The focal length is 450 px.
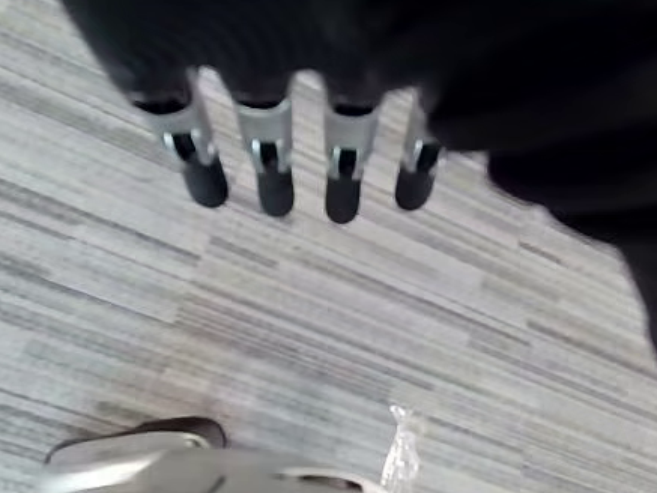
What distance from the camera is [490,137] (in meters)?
0.10

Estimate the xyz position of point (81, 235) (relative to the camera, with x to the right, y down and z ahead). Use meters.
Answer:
(-0.276, -0.011, 0.520)

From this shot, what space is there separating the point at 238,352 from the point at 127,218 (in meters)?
0.20

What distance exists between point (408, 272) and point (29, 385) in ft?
1.52

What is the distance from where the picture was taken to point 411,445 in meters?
0.56

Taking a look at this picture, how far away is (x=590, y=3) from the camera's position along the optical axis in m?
0.07

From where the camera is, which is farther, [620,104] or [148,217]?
[148,217]

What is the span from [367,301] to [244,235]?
0.18 m

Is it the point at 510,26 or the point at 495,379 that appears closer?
the point at 510,26

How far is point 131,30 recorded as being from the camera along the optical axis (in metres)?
0.09

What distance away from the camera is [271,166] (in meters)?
0.17

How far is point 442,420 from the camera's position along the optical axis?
22.96 inches

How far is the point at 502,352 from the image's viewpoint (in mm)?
638

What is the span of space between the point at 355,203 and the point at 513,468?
542 mm

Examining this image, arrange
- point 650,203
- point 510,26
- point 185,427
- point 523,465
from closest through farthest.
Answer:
point 510,26 < point 650,203 < point 185,427 < point 523,465

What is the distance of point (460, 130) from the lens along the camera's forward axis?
0.344 feet

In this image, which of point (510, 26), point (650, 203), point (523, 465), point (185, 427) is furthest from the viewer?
point (523, 465)

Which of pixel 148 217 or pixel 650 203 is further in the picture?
pixel 148 217

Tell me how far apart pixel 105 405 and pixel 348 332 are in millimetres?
288

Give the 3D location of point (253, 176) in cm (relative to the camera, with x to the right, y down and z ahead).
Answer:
(-9.7, -8.8, 60.1)

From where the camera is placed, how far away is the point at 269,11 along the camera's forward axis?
0.08 metres

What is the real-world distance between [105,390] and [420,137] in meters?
0.43

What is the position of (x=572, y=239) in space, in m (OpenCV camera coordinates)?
(0.393, -0.009, 0.731)
